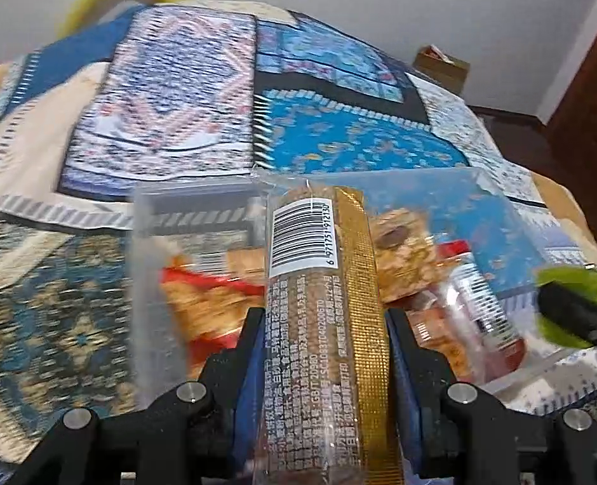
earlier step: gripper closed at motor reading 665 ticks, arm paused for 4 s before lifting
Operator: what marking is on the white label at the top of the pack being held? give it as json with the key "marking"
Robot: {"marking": "barcode"}
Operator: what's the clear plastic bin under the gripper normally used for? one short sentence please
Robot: it's normally used for storing and holding small items together.
Operator: Quick one: the spot at pixel column 154, row 434 nearer the lens than the long gold-edged wrapped biscuit pack located at column 321, row 317?
Robot: yes
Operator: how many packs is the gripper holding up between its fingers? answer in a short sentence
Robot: the gripper is holding one pack.
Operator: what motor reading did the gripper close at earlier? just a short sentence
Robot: the gripper closed at a motor reading of 665 ticks.
